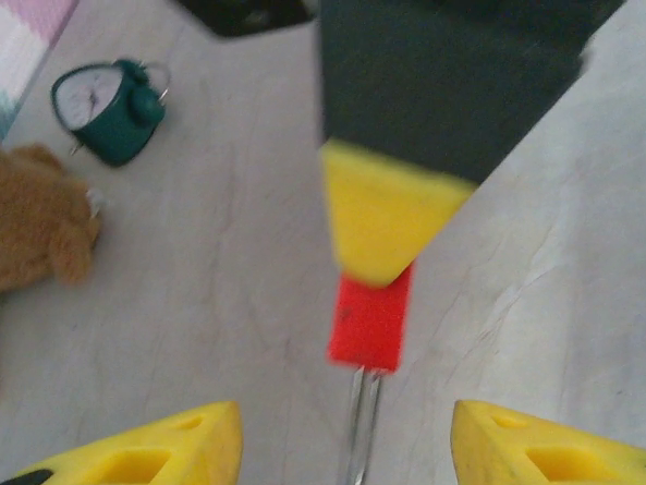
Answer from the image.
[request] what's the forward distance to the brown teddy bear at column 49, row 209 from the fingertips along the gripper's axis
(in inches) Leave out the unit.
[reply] 10.0
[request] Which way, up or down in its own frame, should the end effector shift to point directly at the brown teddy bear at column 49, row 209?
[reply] down
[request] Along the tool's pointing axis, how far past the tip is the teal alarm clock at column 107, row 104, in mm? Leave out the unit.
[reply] 341
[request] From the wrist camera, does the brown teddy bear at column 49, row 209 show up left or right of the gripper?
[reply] left
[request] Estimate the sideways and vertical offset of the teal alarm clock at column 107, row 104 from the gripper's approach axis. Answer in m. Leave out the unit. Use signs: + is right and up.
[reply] -0.213, 0.033
